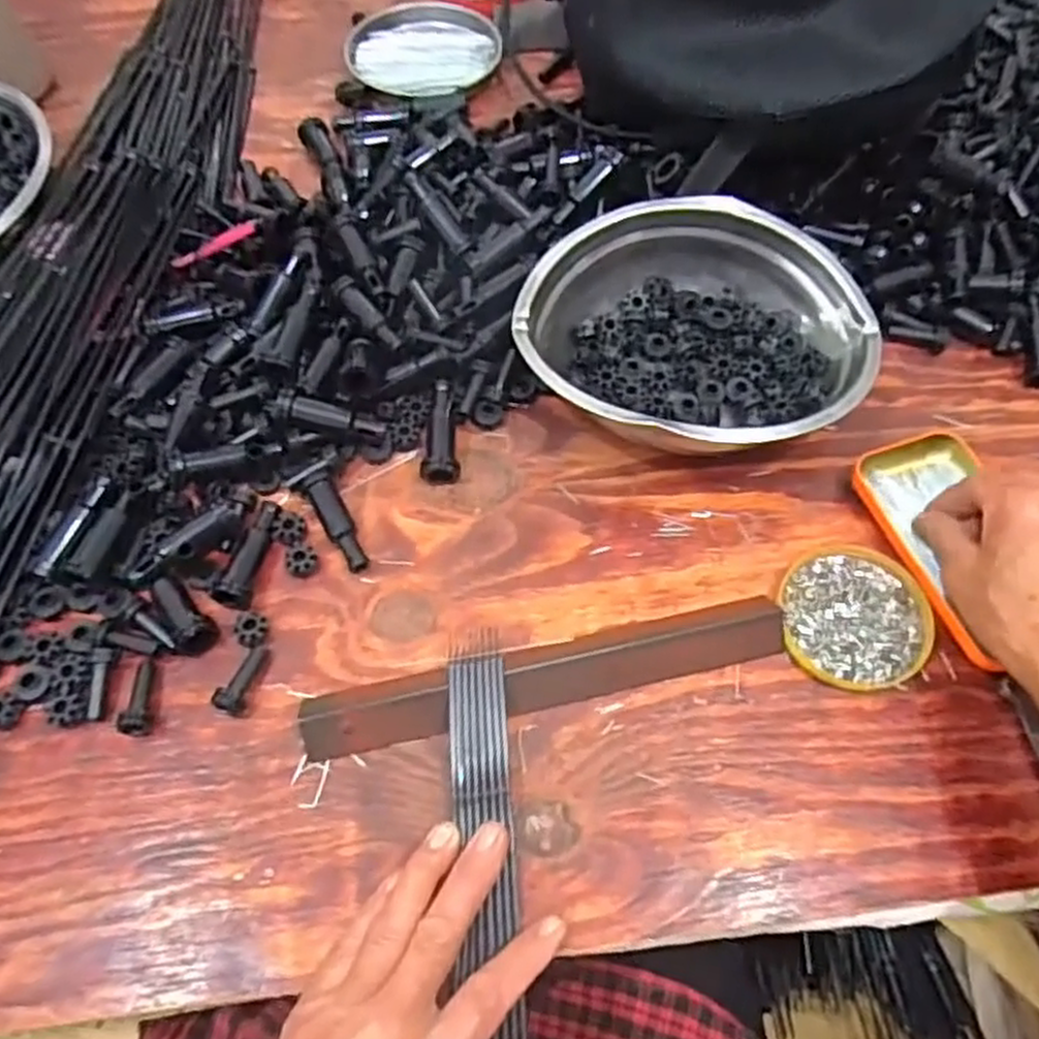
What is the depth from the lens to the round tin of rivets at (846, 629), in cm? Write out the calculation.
Opposite edges: (782, 621), (935, 621)
Physical span parallel to the image plane: about 8.6 cm
Apparent span = 935 - 782 = 153 px
Focal length: about 790 px
Distance from the camera = focal length * physical span / apparent span = 790 * 8.6 / 153 = 44.4 cm
